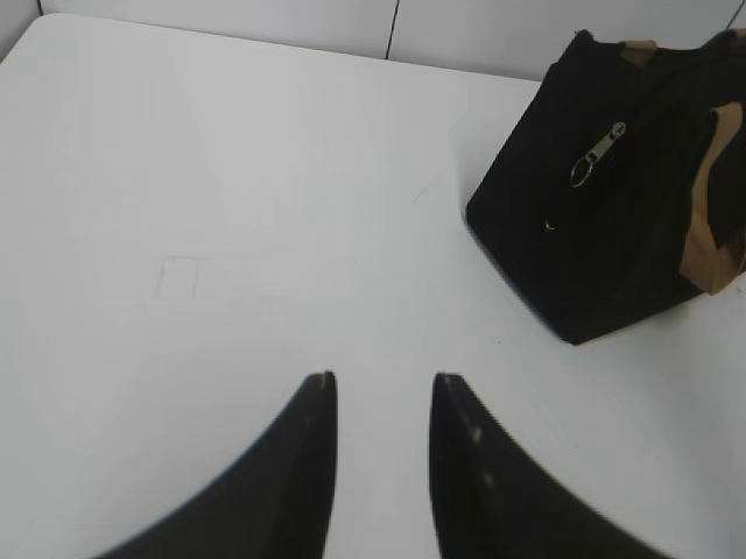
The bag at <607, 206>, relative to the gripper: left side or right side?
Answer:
Right.
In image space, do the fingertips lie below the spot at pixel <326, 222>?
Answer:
Yes.
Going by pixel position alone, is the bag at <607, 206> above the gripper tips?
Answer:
Yes.
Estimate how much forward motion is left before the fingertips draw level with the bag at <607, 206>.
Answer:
274 mm.
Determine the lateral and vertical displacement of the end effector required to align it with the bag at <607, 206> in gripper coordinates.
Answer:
Right: 151 mm, then down: 27 mm.
